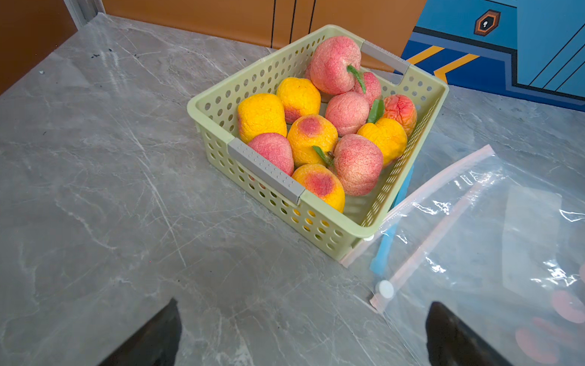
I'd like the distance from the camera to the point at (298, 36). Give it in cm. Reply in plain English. It's 50.5 centimetres away.
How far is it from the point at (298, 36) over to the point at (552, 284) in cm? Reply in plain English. Just about 53.8 centimetres.
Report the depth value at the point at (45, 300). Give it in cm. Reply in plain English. Somewhere near 21.6 centimetres.
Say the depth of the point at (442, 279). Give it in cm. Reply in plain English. Its depth is about 26.7 centimetres.
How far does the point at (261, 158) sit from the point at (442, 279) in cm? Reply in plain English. My estimate is 22.9 centimetres.
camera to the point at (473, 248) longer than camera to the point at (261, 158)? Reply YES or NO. YES.
